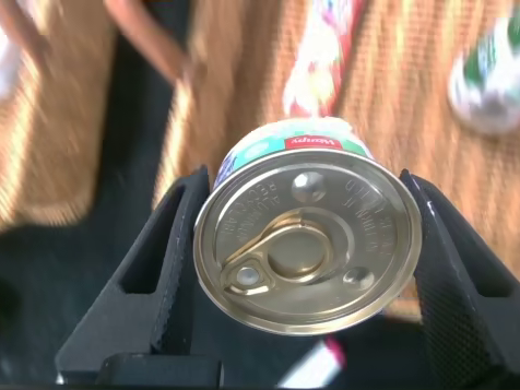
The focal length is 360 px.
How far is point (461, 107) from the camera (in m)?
0.207
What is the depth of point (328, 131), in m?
0.106
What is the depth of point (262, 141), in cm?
10.7
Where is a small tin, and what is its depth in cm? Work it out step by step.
Location: (307, 225)
Opposite edges: (220, 307), (378, 164)
Apparent size = sqrt((378 - 220)^2 + (307 - 164)^2) = 213 px
Actual size ≈ 6.8 cm
Depth = focal length * actual size / apparent size = 360 * 6.8 / 213 = 11.5 cm
